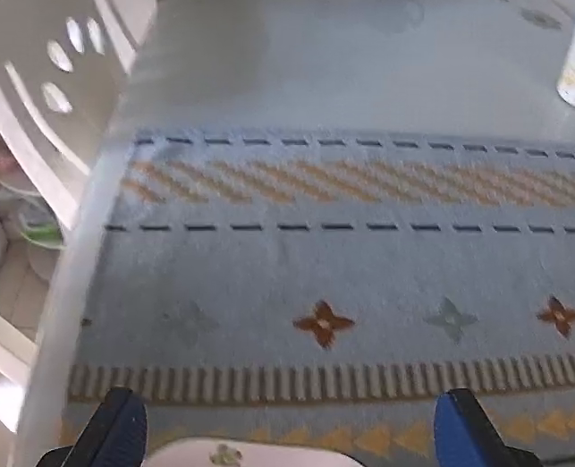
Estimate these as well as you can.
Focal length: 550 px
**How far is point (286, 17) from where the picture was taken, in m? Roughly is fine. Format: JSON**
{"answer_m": 0.82}

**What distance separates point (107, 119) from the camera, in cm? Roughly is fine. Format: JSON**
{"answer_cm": 69}

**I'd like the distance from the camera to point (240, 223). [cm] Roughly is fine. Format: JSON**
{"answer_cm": 48}

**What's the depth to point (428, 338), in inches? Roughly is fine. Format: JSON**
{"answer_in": 16}

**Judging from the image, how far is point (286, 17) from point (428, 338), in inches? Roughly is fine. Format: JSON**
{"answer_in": 24}

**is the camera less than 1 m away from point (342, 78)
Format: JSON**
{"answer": true}

